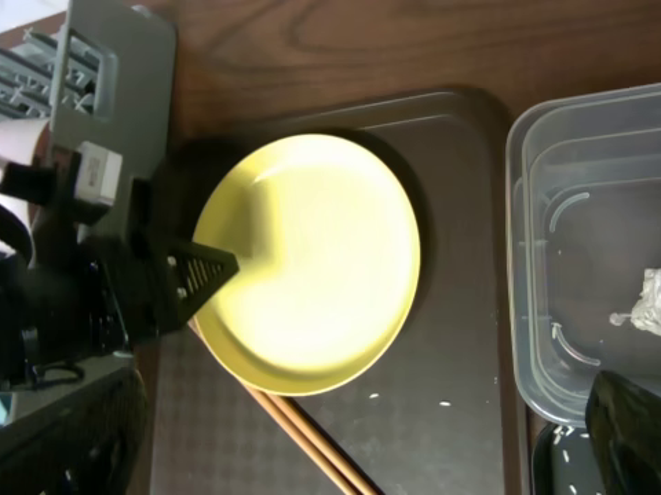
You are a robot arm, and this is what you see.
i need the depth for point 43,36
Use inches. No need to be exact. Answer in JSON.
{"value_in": 15}
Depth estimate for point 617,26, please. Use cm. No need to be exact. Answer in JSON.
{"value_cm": 27}
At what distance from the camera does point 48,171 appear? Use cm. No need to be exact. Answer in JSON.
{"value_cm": 28}
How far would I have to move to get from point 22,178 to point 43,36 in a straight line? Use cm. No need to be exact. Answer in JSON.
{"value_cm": 19}
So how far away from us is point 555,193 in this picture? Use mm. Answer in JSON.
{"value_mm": 263}
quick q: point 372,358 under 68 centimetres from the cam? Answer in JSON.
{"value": true}
